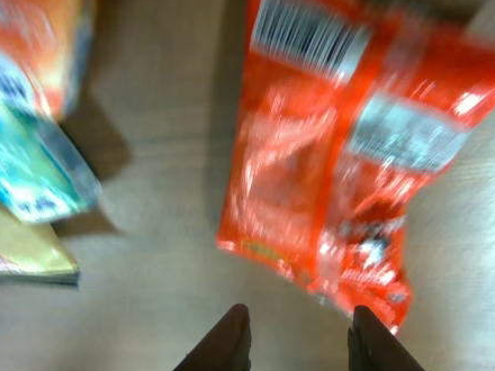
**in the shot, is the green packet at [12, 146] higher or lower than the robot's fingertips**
In the shot, the green packet at [12, 146] appears higher than the robot's fingertips.

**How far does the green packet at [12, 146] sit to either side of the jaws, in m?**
0.144 meters to the left, roughly.

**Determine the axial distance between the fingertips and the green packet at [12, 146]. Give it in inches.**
Still 4.0 inches.

